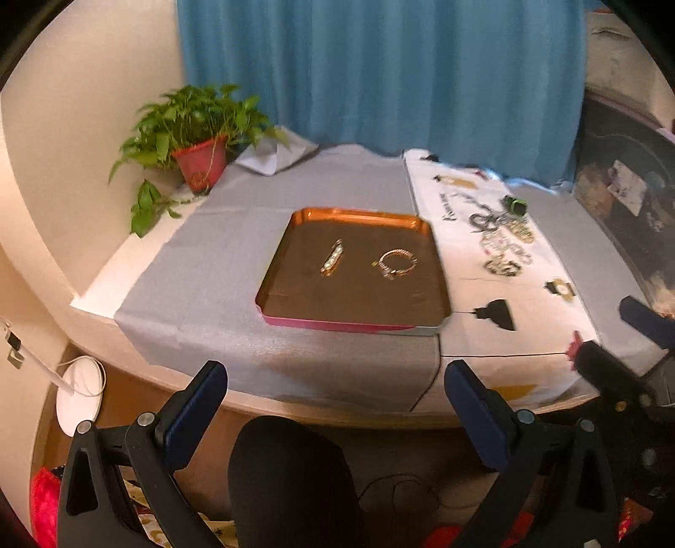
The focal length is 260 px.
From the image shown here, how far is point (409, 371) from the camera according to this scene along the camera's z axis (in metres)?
0.279

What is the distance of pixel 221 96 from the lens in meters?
0.453

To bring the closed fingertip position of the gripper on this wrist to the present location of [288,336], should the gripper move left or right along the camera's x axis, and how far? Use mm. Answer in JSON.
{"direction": "left", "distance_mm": 56}

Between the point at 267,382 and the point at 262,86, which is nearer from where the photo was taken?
the point at 267,382

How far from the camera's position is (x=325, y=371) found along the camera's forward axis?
291 millimetres

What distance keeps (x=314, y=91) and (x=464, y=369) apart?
74.9cm

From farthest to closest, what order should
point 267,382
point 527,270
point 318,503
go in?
point 527,270 → point 267,382 → point 318,503

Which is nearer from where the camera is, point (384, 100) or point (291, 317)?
point (291, 317)

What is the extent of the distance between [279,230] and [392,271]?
216 mm

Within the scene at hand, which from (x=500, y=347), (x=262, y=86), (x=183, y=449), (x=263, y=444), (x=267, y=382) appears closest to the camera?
(x=183, y=449)

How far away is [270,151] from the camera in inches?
24.04

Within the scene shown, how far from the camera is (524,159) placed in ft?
1.853

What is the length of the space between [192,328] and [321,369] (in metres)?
0.182

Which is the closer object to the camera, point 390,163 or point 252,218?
point 252,218

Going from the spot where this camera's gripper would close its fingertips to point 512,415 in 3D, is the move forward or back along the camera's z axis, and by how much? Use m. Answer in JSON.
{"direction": "back", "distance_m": 0.068}

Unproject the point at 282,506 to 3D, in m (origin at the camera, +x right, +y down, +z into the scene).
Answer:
(-0.049, 0.201, 0.171)

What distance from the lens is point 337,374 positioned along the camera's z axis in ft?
0.958

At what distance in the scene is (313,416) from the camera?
60.7 centimetres

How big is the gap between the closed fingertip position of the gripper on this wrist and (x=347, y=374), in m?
0.174

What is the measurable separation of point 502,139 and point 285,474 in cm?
89.4

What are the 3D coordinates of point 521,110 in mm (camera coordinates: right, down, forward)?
(520, -493, 457)

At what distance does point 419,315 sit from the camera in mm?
316

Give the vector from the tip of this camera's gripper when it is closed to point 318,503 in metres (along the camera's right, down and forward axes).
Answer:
(-0.016, 0.168, 0.048)

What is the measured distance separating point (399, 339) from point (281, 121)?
677 millimetres

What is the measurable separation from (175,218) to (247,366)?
43.4 centimetres

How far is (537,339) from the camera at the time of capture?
27.6 cm

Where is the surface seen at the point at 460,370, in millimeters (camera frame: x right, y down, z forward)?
(51, 34, 94)
